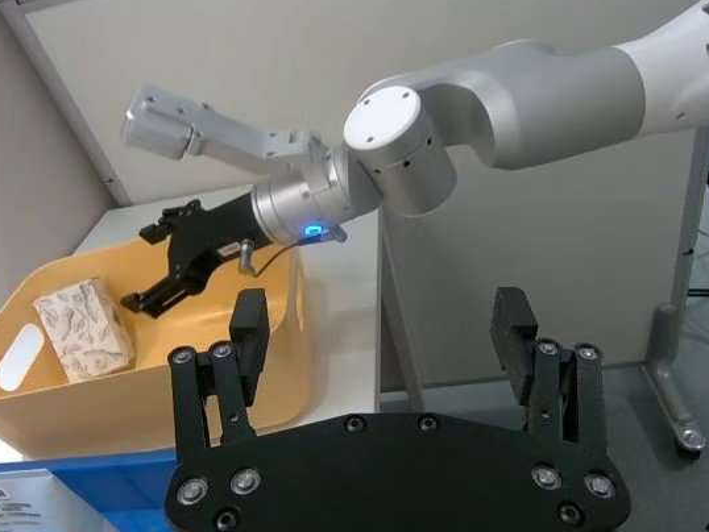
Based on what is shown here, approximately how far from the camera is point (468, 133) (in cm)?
37.6

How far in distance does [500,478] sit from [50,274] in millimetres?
556

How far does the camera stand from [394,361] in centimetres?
115.4

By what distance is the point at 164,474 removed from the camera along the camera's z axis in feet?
1.345

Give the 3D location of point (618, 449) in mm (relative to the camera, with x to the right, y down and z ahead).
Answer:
(560, 389, 1094)

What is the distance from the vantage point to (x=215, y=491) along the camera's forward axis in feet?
0.346

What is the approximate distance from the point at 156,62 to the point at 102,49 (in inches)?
3.14

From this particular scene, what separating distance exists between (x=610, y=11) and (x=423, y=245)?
18.60 inches

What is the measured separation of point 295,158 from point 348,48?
1.467ft

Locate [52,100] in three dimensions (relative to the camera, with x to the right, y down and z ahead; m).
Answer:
(-0.487, -0.267, 0.826)

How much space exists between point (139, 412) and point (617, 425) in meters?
1.063

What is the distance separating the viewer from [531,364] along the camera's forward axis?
0.148 meters

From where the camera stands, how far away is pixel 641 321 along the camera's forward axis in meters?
1.067

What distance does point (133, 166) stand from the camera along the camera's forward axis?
2.911ft

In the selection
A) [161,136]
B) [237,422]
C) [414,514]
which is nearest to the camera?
[414,514]

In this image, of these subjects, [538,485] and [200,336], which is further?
[200,336]

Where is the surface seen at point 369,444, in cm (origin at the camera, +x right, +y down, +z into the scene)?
(0.3, 3.9, 11.4)

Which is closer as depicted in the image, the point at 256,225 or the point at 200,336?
the point at 256,225

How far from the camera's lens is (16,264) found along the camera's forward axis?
0.765 m

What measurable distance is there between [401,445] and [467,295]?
952 mm

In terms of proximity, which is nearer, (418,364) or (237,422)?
(237,422)

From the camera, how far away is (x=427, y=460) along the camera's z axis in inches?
4.32

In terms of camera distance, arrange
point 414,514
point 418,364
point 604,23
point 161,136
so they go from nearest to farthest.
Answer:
point 414,514, point 161,136, point 604,23, point 418,364
